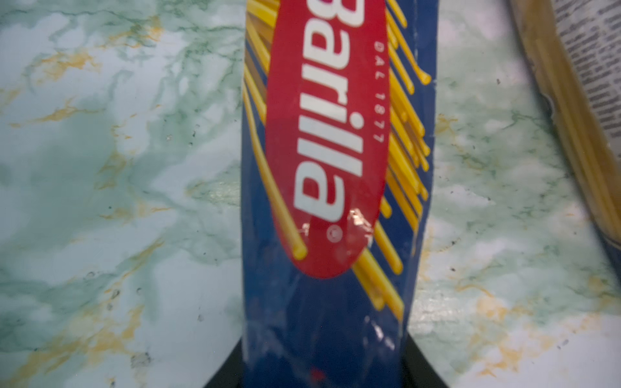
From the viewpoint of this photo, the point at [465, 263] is four inches away.
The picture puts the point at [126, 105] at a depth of four inches.
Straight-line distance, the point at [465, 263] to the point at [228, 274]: four inches.
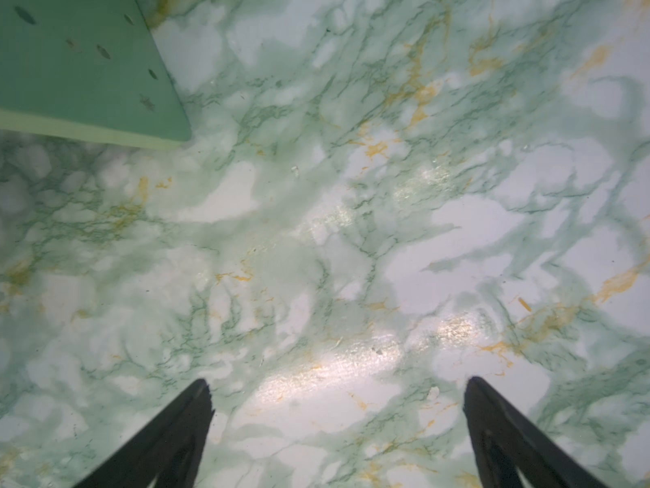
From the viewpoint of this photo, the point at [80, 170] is eight inches away.
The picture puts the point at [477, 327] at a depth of seven inches.
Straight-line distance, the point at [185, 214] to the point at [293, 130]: four inches.
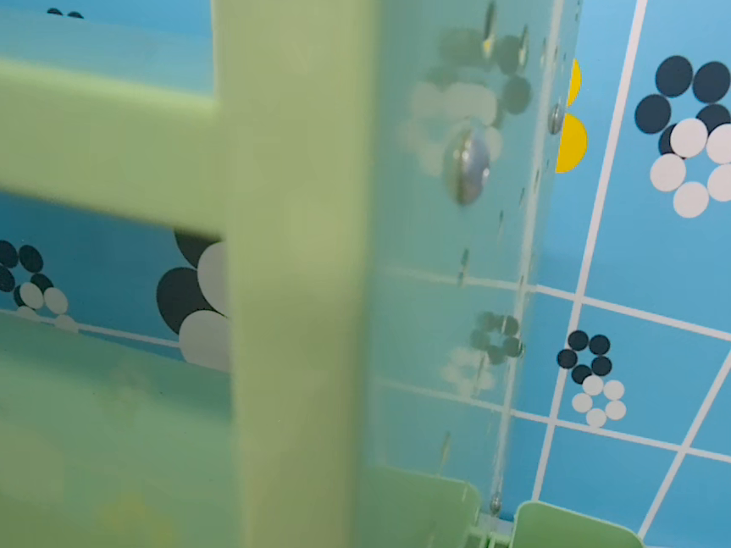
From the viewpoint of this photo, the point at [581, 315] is fifteen inches away.
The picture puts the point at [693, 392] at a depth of fourteen inches.
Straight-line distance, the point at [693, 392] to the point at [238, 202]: sixteen inches.
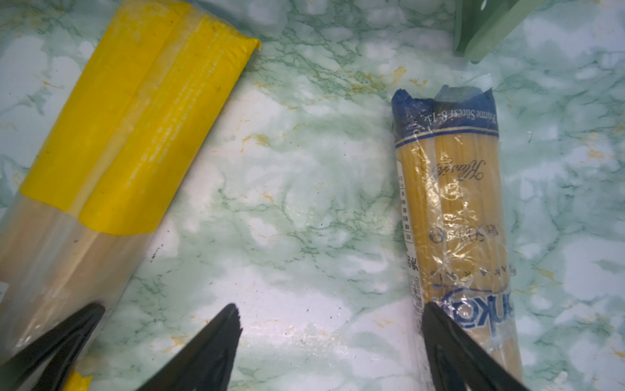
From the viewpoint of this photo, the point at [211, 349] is three inches away.
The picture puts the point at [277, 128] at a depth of seven inches.
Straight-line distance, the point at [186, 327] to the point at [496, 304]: eight inches.
